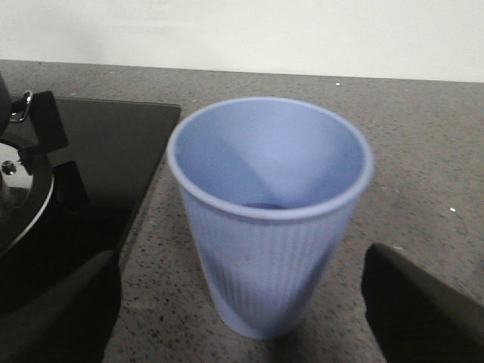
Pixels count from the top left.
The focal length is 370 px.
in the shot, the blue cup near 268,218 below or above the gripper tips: above
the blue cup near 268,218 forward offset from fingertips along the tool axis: 0.014 meters
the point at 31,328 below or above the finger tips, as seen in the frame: below
